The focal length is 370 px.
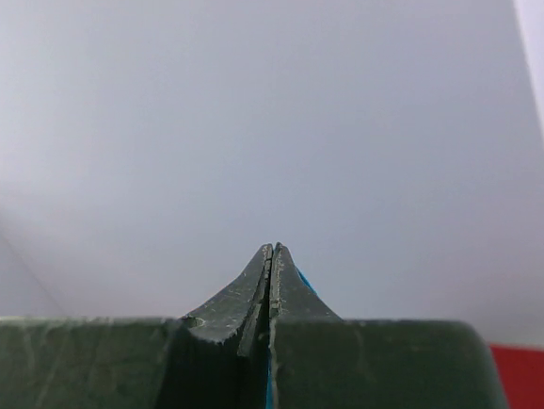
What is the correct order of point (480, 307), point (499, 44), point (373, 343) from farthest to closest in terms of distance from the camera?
point (480, 307) → point (499, 44) → point (373, 343)

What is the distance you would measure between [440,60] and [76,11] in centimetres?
63.4

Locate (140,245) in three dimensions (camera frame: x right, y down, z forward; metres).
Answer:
(-0.307, 0.096, 0.876)

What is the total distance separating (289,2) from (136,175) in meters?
0.458

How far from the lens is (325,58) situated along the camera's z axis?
24.63 inches

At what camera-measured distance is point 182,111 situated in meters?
0.714

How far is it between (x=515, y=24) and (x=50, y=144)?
0.891 m

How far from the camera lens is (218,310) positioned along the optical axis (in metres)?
0.084

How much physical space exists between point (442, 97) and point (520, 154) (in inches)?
6.85

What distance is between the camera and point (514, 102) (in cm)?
59.5

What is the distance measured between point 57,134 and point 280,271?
32.44 inches

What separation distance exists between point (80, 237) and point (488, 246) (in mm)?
906

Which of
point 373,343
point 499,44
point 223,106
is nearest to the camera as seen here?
point 373,343

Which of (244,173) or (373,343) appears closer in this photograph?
(373,343)

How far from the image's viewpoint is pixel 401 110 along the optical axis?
637 millimetres

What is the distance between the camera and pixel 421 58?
1.957 ft

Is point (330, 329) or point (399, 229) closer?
point (330, 329)

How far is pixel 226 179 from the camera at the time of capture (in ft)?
2.495

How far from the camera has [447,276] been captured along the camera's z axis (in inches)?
29.62

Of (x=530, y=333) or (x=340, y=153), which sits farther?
(x=530, y=333)

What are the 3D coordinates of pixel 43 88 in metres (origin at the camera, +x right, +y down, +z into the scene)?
(-0.451, -0.230, 0.745)

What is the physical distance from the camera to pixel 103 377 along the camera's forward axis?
31mm

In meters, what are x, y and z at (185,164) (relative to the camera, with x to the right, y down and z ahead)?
(-0.175, -0.081, 0.762)
